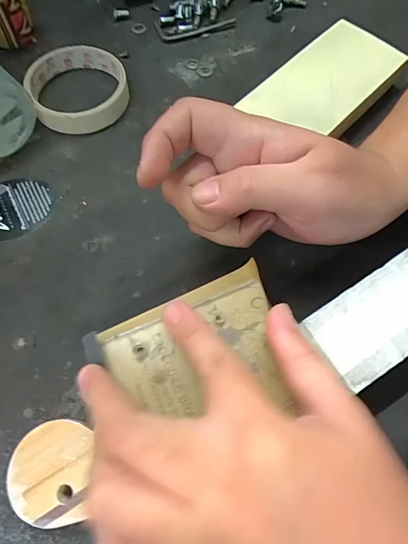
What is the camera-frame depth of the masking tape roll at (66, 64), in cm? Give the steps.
Edge pixels: (25, 89), (129, 90)
Physical span parallel to the image plane: about 9.1 cm
Span in pixels = sqrt((129 - 25)^2 + (90 - 89)^2) = 104 px
Focal length: about 380 px
Distance from the camera = focal length * physical span / span in pixels = 380 * 9.1 / 104 = 33.2 cm
